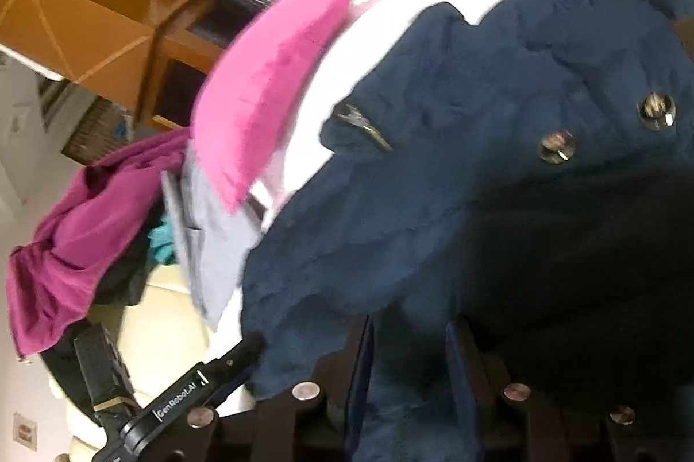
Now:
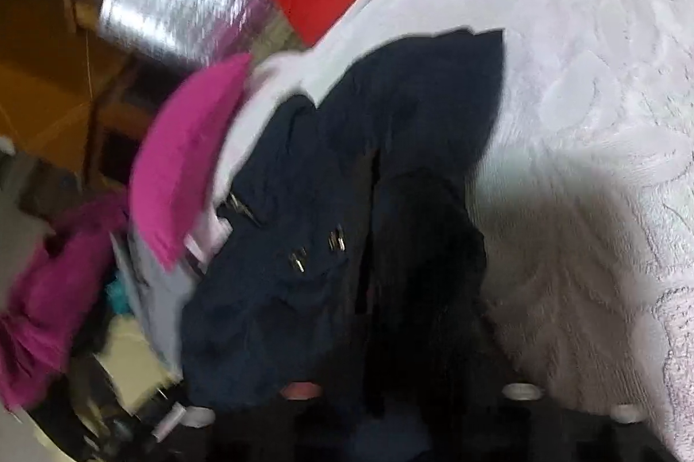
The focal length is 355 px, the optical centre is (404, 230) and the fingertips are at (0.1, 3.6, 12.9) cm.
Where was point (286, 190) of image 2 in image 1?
[448, 102]
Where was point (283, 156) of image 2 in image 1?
[439, 63]
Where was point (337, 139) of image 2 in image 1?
[545, 35]
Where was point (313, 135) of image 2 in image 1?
[494, 36]
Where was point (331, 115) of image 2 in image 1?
[525, 13]
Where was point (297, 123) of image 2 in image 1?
[456, 28]
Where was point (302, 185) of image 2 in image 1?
[485, 89]
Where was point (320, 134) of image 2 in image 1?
[507, 34]
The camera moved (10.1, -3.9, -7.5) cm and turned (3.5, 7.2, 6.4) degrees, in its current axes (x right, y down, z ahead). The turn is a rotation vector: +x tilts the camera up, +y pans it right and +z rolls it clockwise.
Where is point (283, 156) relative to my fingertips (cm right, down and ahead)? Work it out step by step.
In image 1: (439, 63)
Lens distortion: too large to triangulate
Depth by eye ~ 32.6 cm
Right of the camera ~ -11.8 cm
Down from the camera ~ -7.3 cm
From the fingertips = (right, down, depth) - fingertips = (-11.8, -7.3, 32.6) - (0.1, 3.6, 12.9) = (-11.9, -10.9, 19.7) cm
If I closed now, would that point be between the fingertips? no
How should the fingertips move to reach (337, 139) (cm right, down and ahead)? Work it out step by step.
In image 1: (545, 35)
Lens distortion: too large to triangulate
Depth by eye ~ 26.4 cm
Right of the camera ~ -5.1 cm
Down from the camera ~ -7.0 cm
From the fingertips = (right, down, depth) - fingertips = (-5.1, -7.0, 26.4) - (0.1, 3.6, 12.9) = (-5.2, -10.6, 13.5) cm
If I closed now, would that point be between the fingertips? no
